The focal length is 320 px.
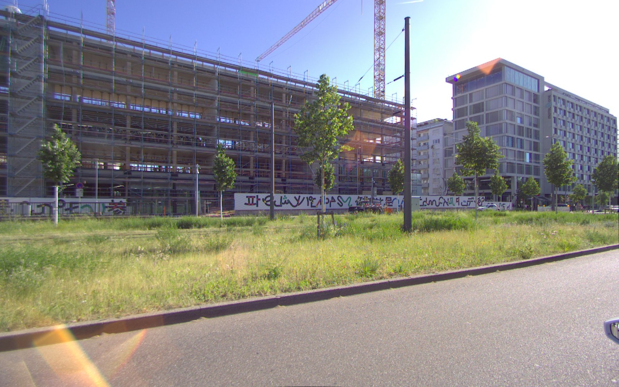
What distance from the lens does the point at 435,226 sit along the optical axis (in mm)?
12949

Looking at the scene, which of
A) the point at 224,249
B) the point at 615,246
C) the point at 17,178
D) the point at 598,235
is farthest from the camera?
the point at 17,178

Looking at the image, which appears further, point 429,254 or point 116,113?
point 116,113

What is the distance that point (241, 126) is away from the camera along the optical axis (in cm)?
4721

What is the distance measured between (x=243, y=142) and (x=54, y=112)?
21.8 meters

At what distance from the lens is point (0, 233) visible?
13781mm

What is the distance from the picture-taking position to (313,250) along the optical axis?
8344 mm

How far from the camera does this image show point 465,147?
17.1 meters

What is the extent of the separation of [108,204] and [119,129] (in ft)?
31.5

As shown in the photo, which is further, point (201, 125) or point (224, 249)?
point (201, 125)

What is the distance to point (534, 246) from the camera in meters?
8.87

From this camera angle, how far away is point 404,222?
14495 millimetres

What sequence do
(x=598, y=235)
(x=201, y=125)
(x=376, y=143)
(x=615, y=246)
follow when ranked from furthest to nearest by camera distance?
(x=376, y=143) → (x=201, y=125) → (x=598, y=235) → (x=615, y=246)

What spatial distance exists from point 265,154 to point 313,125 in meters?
38.3

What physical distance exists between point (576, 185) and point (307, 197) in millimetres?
73991

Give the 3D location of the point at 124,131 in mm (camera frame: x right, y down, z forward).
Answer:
(-27303, -9034, 46162)

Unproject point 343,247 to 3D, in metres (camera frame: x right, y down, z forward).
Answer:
(0.80, 1.24, 7.95)

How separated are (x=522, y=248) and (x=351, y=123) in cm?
626

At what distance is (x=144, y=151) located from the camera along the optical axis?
146ft

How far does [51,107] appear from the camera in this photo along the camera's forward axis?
37.5 m

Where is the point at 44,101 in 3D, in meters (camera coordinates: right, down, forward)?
(-29.68, -10.10, 35.20)

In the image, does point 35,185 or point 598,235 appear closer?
point 598,235

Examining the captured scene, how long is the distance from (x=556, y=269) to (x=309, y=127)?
329 inches
